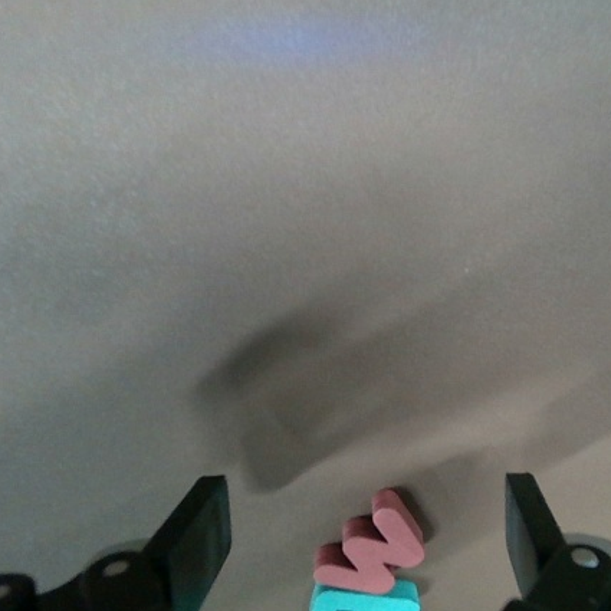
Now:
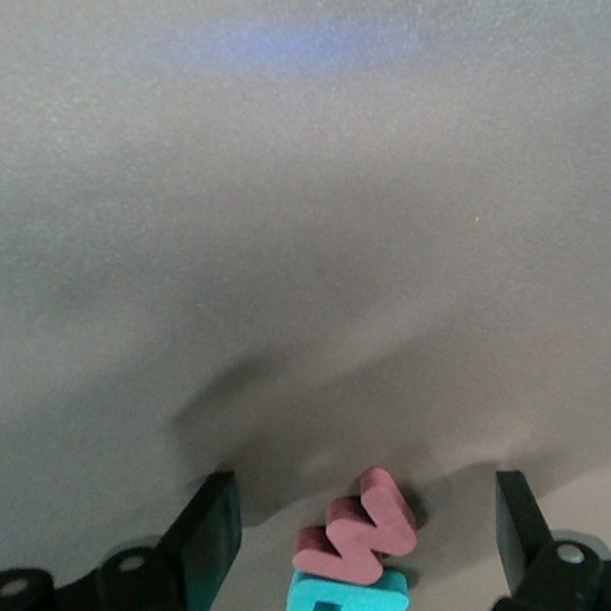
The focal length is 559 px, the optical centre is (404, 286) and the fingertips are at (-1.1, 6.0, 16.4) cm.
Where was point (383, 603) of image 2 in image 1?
[396, 610]
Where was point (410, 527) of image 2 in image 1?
[418, 542]
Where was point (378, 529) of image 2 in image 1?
[389, 545]
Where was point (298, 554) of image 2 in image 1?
[318, 568]
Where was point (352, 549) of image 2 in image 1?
[367, 563]
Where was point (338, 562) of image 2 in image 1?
[355, 575]
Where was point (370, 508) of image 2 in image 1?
[381, 526]
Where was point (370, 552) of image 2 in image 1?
[382, 565]
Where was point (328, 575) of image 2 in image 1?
[346, 587]
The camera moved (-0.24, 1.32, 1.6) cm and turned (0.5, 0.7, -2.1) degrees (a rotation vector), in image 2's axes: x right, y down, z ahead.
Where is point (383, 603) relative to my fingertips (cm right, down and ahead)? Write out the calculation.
In image 1: (396, 610)
Lens distortion: small, but there's too little parallax to triangulate reliably
Depth by eye ≈ 16.1 cm
Right of the camera = (x - centre x) × depth / focal length = (383 - 404) × 16.1 / 559 = -0.6 cm
Down from the camera = (y - centre y) × depth / focal length = (603 - 286) × 16.1 / 559 = 9.1 cm
Offset = (right, down, depth) - fingertips = (-0.6, 9.1, 16.1) - (-1.1, 6.0, 16.4) = (0.5, 3.1, -0.3) cm
Between the fingers? no
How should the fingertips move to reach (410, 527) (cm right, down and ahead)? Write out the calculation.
In image 1: (418, 542)
Lens distortion: small
Without the rotation = (418, 542) rotated by (-0.5, -0.7, 2.1) degrees = (402, 548)
Disparity in y = 548 - 527 = 21 px
Pixels from centre = 548 - 286 = 262 px
Depth = (focal length × move down - pixels from centre × move ahead) / disparity = (559 × 1.32 - 262 × 1.6) / 21 = (737.88 - 419.2) / 21 = 318.68 / 21 = 15.2 cm
Right of the camera = (x - centre x) × depth / focal length = (410 - 404) × 15.2 / 559 = 0.2 cm
Down from the camera = (y - centre y) × depth / focal length = (527 - 286) × 15.2 / 559 = 6.6 cm
Offset = (right, down, depth) - fingertips = (0.2, 6.6, 15.2) - (-1.1, 6.0, 16.4) = (1.3, 0.6, -1.2) cm
Between the fingers? yes
